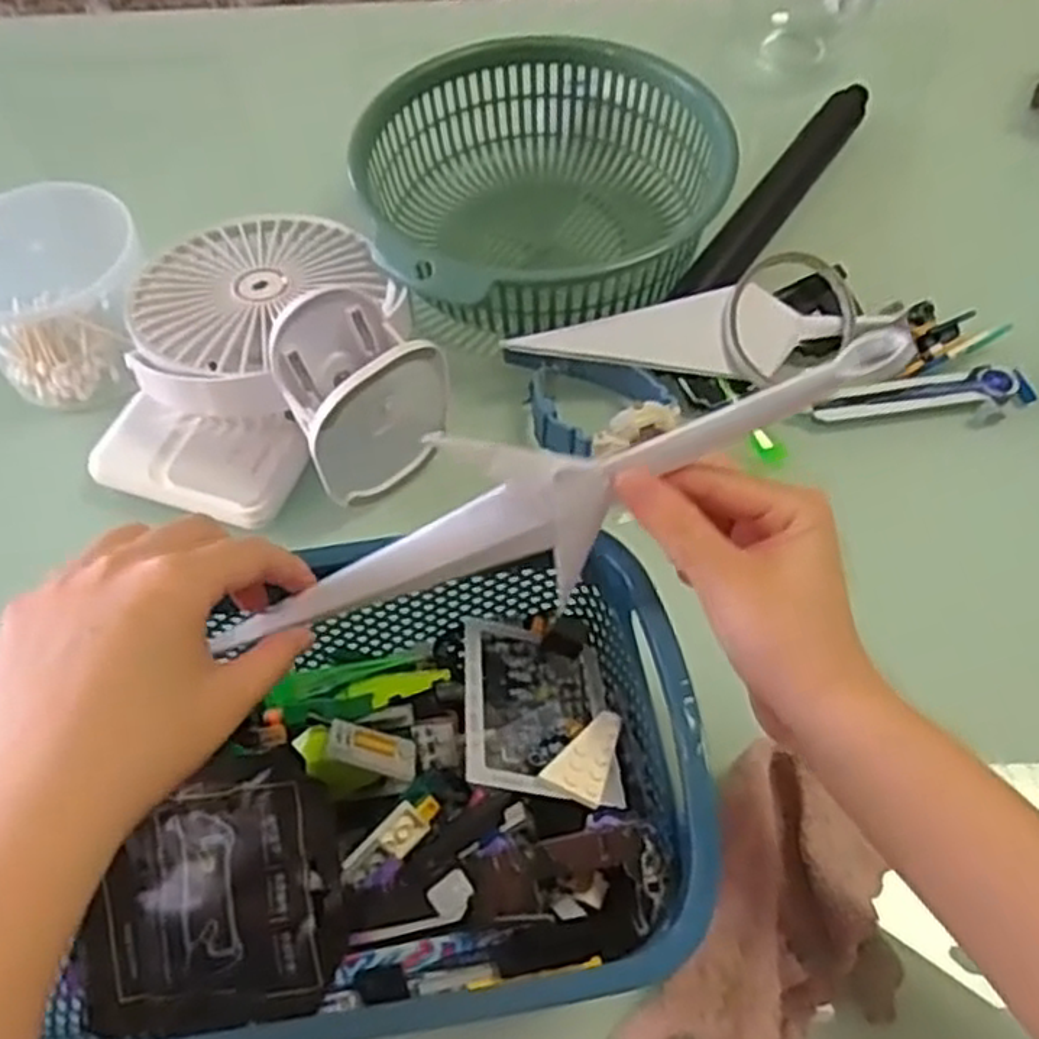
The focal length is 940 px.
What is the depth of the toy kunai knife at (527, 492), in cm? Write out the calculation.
Opposite edges: (210, 646), (907, 329)
Physical size across the view ≈ 27.2 cm
Size in the image = √((907 - 210)² + (646 - 329)²) = 766 px
Distance from the camera = focal length · physical size / size in the image = 940 · 27.2 / 766 = 33.4 cm
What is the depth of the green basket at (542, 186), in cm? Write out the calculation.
Opposite edges: (348, 167), (738, 167)
Physical size across the view ≈ 24.9 cm
Size in the image = 738 - 348 = 390 px
Distance from the camera = focal length · physical size / size in the image = 940 · 24.9 / 390 = 60.0 cm
